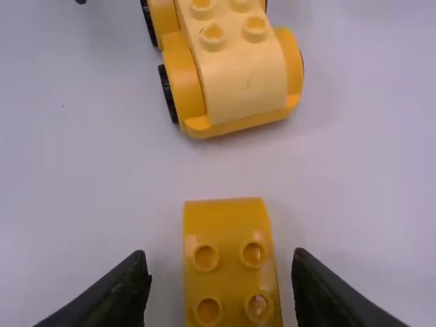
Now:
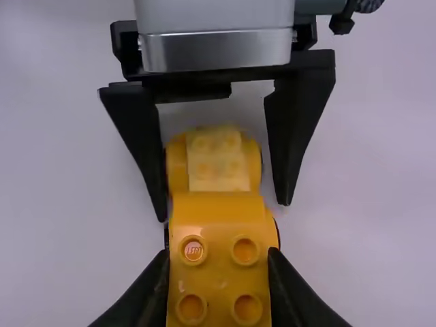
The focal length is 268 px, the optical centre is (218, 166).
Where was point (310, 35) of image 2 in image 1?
moved
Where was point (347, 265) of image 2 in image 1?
[378, 93]
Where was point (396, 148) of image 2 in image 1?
out of view
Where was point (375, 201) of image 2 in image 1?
[401, 26]
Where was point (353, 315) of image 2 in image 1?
[392, 140]
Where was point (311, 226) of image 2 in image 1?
[329, 61]
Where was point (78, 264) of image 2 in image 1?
[64, 136]
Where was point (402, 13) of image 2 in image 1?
out of view
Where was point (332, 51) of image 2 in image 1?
moved
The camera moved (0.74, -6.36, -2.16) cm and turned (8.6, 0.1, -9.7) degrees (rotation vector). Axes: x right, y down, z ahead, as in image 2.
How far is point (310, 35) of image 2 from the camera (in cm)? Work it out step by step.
Match in image 1: it moved, so can't triangulate
Estimated depth ≈ 12.8 cm
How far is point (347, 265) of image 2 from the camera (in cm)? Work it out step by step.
Match in image 1: (378, 93)
Lens distortion: small
Corrected for the turn = (378, 93) rotated by (-8.6, -0.1, 9.7) degrees = (380, 162)
Disparity in y = 162 - 265 = -103 px
Pixels from centre = 162 - 166 = -4 px
Depth = (focal length * move down - pixels from centre * move ahead) / disparity = (268 * (-6.36) - (-4) * (-2.16)) / (-103) = (-1704.48 - 8.64) / (-103) = -1713.12 / (-103) = 16.6 cm
